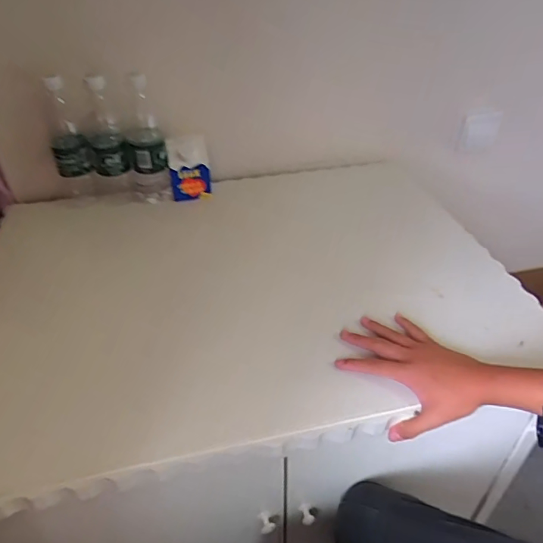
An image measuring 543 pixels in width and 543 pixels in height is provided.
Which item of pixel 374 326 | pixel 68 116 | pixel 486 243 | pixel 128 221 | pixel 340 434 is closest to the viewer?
pixel 340 434

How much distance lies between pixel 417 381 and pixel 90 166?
638mm

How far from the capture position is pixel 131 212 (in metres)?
0.874

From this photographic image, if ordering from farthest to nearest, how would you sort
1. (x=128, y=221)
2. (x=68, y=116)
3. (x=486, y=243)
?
(x=486, y=243), (x=128, y=221), (x=68, y=116)

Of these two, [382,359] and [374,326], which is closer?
[382,359]

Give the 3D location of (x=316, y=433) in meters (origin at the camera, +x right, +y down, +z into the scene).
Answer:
(0.048, 0.174, 0.499)

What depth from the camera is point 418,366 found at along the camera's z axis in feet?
1.727

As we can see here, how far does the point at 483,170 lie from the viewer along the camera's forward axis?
3.416 feet

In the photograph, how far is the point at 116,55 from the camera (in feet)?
2.294

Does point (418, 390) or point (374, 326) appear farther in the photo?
point (374, 326)

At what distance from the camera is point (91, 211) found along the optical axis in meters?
0.858

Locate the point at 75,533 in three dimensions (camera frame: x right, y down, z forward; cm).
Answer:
(-22.5, 30.0, 53.3)

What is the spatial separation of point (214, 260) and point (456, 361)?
54.6 cm

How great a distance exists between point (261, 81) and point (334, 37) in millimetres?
179

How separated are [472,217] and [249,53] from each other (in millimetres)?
803

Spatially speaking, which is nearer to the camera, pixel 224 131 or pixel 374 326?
pixel 374 326

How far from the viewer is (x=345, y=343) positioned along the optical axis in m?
0.592

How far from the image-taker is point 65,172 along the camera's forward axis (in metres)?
0.815

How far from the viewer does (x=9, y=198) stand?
86.7 centimetres

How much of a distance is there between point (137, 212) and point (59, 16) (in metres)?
0.336

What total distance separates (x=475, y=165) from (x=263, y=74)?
0.608m

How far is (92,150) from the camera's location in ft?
2.594

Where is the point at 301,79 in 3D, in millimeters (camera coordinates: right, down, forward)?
(41, -260, 630)
